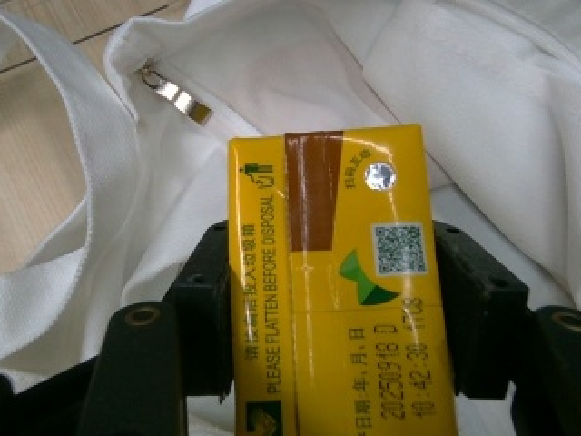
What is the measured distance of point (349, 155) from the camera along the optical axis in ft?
0.243

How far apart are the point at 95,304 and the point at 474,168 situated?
160mm

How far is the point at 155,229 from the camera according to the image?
15.5 cm

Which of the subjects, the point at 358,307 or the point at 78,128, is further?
the point at 78,128

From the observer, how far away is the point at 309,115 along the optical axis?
0.178 meters

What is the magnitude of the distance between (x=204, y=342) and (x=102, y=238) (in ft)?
0.250

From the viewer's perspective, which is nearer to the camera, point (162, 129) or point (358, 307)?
point (358, 307)

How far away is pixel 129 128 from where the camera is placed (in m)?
0.137

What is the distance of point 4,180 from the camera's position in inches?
7.29

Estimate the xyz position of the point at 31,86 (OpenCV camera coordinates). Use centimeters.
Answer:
(-13.0, -6.6, 19.8)

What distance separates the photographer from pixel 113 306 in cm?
14.1

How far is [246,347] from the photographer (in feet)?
0.230

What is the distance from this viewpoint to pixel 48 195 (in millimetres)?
185

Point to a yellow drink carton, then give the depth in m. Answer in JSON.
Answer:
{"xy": [344, 291], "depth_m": 0.071}

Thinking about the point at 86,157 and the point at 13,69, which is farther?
the point at 13,69

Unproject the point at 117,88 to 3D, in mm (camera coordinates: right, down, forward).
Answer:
(-62, -47, 141)

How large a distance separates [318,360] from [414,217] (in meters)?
0.031

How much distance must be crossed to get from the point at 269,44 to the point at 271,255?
0.142 meters
